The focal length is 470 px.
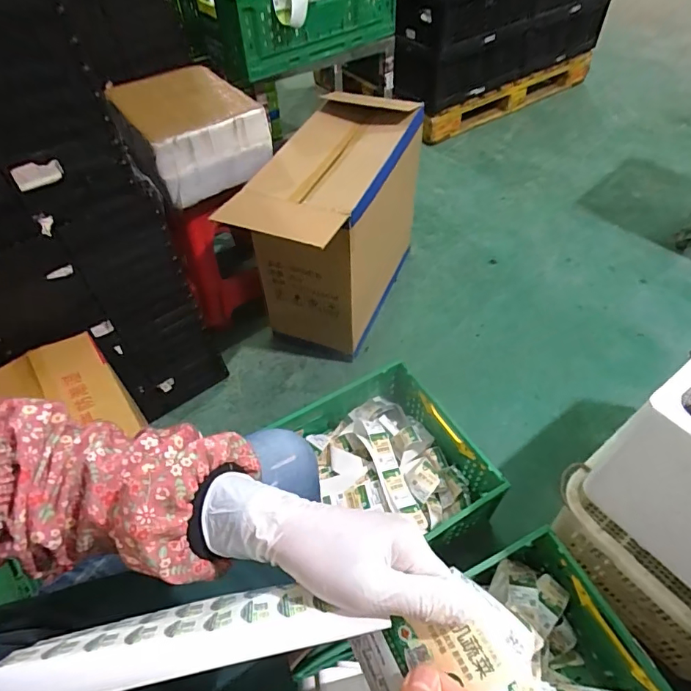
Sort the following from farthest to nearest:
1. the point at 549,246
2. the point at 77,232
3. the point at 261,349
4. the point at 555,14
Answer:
the point at 555,14 → the point at 549,246 → the point at 261,349 → the point at 77,232

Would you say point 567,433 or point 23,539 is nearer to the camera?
point 23,539

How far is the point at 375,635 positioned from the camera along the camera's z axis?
26.5 centimetres

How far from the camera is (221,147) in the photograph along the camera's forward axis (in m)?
1.146

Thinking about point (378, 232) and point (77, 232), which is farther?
point (378, 232)

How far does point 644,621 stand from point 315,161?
1211 millimetres

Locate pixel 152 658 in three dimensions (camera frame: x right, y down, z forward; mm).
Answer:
(-96, 157, 234)

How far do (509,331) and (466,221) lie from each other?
55.1cm

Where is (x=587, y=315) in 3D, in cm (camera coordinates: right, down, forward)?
(76.7, -9.4, 147.6)

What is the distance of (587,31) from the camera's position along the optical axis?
2.108 metres

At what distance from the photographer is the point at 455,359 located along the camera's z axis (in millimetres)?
1393

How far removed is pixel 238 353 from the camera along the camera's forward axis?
145.9cm

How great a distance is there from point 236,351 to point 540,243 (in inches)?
44.49

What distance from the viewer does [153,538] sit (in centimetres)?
27.4

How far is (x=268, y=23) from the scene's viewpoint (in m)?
1.317

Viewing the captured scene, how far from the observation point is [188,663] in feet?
0.766

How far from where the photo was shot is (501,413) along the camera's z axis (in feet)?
4.232

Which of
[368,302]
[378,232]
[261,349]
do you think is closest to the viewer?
[378,232]

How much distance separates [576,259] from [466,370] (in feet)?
1.957

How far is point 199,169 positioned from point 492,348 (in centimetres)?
96.0

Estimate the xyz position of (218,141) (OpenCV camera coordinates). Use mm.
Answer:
(-308, -497, 1135)

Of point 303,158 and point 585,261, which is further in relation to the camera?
point 585,261

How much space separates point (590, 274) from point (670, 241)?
0.325 m
